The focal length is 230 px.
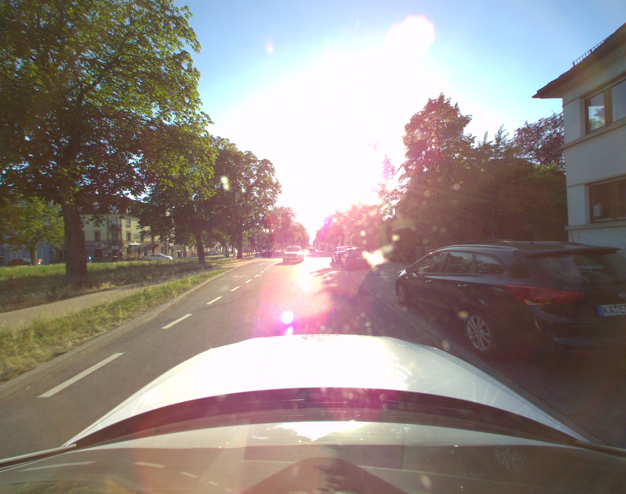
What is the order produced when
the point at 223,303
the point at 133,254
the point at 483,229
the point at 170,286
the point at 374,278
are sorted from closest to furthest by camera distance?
the point at 223,303 → the point at 170,286 → the point at 374,278 → the point at 483,229 → the point at 133,254

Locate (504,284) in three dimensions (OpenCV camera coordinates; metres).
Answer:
(2.25, 0.46, 2.82)

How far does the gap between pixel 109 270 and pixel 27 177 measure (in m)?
7.67

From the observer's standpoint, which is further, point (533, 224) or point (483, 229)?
point (483, 229)

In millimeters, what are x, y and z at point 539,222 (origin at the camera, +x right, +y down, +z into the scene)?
(13899, -1455, 14672)

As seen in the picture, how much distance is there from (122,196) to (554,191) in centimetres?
2111

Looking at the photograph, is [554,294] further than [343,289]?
No

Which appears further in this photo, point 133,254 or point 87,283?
point 133,254

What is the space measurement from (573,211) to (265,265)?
718 inches

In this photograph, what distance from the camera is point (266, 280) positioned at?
11304mm

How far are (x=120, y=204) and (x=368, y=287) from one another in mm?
10531

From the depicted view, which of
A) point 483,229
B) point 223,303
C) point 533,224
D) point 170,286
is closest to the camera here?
point 223,303

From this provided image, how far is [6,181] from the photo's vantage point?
9533 millimetres

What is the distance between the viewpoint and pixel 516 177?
13438mm

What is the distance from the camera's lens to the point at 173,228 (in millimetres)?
16765

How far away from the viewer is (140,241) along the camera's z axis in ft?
209

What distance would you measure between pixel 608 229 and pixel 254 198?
2560 cm

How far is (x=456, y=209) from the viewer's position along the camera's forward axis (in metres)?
13.4

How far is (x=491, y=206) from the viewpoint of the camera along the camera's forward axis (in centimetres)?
1387

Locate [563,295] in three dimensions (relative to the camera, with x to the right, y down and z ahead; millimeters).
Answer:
(2583, 513, 2460)

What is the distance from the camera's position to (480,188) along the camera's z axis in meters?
13.7

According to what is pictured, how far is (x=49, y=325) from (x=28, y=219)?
37497 mm

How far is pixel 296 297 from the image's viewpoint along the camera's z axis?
7253mm
